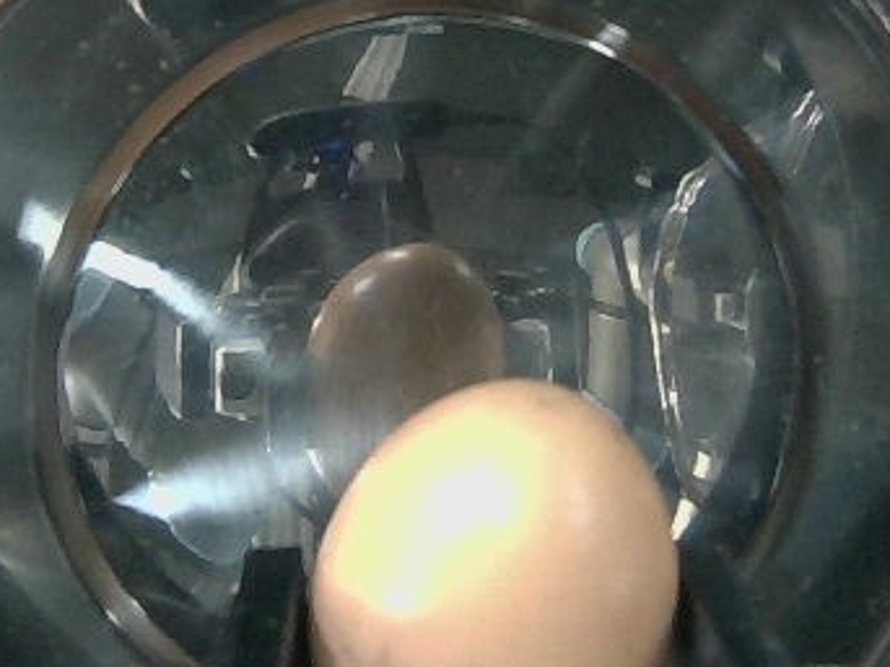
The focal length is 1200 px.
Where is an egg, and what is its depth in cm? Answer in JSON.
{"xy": [494, 572], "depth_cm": 13.0}
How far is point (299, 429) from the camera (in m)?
0.20
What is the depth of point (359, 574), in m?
0.14
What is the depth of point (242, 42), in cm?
19.7
